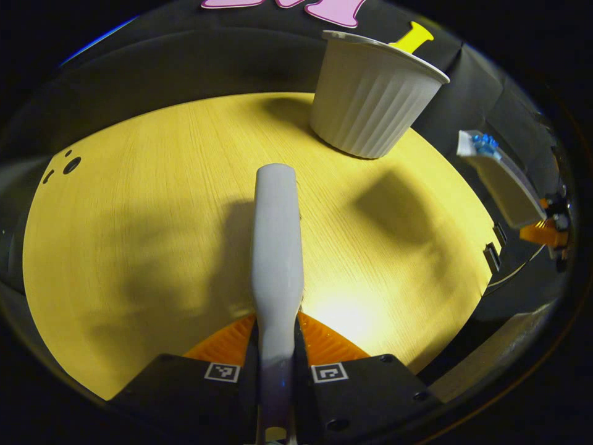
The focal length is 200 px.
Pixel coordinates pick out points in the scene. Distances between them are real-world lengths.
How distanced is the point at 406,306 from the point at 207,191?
11.57 inches

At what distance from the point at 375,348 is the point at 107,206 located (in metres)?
0.379

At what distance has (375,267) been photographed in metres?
0.219

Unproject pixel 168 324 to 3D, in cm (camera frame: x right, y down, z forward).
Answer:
(-11.9, 11.1, 13.5)

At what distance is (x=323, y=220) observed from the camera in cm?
23.2

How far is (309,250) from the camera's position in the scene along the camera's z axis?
0.684 ft

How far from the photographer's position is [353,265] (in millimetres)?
213

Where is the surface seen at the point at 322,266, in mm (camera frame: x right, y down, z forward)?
(28, 53, 203)

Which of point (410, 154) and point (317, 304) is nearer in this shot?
point (317, 304)

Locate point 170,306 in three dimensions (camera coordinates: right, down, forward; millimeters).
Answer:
(-118, 92, 144)

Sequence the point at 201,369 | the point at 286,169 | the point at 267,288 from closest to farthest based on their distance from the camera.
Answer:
the point at 201,369 → the point at 267,288 → the point at 286,169

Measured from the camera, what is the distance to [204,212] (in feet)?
0.652

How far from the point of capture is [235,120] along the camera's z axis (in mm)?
293

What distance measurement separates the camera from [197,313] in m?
0.150

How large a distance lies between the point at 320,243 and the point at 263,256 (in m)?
0.104

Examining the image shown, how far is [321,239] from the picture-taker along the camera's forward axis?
219 mm

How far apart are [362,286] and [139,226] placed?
0.863 ft

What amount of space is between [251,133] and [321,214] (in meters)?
0.188

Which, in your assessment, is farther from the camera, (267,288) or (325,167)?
(325,167)

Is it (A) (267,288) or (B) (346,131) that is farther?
(B) (346,131)

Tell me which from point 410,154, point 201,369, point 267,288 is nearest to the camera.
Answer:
point 201,369

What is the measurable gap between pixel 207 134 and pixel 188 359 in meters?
0.320

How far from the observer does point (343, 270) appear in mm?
207
